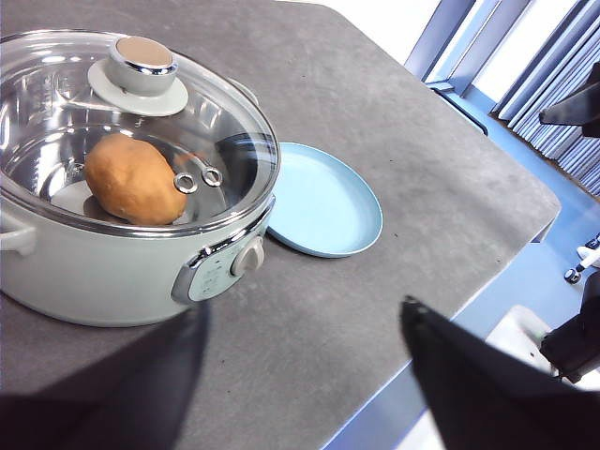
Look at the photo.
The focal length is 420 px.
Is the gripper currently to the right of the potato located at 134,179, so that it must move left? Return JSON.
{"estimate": true}
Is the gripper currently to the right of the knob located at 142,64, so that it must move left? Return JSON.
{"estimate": true}
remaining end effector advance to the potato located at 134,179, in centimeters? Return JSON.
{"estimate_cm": 22.3}
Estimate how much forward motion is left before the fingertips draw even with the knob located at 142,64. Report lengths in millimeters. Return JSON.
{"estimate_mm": 198}
